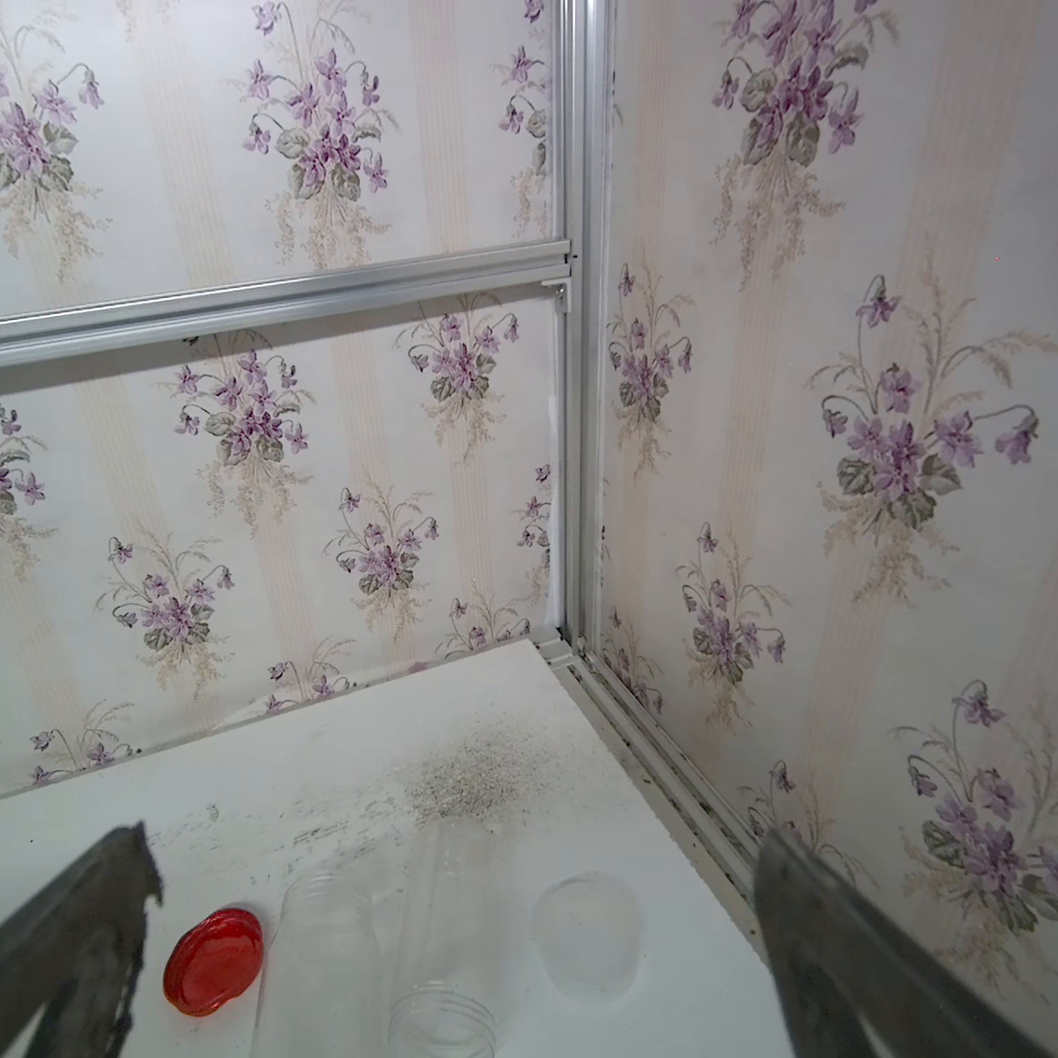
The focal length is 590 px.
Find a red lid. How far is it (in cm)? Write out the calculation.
Location: (213, 964)
Opposite edges: (190, 930), (239, 994)
Span in the image = √((239 − 190)² + (994 − 930)²) = 81 px
Physical span ≈ 5.7 cm
Depth = focal length × physical span / span in the image = 590 × 5.7 / 81 = 41.5 cm
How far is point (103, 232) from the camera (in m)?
0.471
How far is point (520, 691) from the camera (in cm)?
62.2
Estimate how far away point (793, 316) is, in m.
0.384
